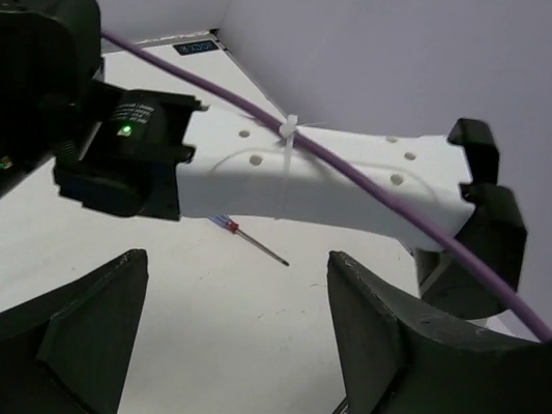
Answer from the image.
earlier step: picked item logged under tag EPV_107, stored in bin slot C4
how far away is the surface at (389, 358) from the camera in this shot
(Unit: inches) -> 3.3 inches.
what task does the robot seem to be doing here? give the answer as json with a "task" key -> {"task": "probably reaching toward a screwdriver on a white surface"}
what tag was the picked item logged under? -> the picked item was logged under tag EPV_107.
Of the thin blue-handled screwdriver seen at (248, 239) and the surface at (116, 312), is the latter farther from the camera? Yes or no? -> No.
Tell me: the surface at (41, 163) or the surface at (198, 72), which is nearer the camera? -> The surface at (41, 163).
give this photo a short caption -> robot arm above a screwdriver
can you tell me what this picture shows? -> a white and black robot arm with a purple cable zip-tied to it stretches across the view, above a white surface with a screwdriver on it and two dark gripper fingers in the foreground.
